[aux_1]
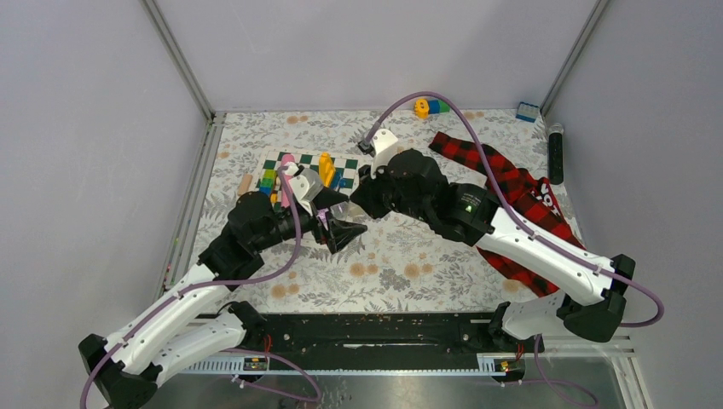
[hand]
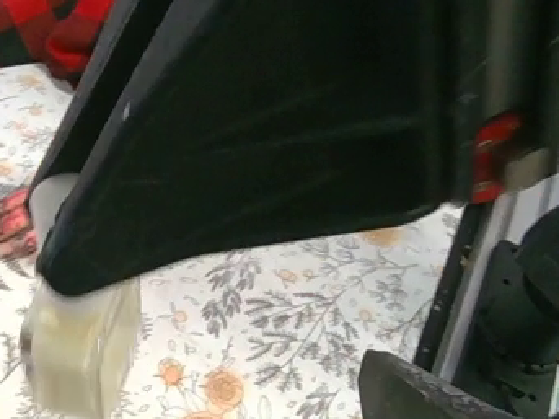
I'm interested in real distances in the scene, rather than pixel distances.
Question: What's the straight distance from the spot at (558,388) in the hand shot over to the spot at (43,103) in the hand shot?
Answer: 48.6 cm

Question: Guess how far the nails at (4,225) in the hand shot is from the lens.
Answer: 49.7 cm

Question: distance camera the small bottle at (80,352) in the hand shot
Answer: 14.8 cm

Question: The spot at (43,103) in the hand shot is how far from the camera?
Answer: 61.5 cm

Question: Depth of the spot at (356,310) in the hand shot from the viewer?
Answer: 56.4 cm

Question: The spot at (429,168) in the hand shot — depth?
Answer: 13.0 cm

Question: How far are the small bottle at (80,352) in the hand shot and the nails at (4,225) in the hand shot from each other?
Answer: 38.5 cm

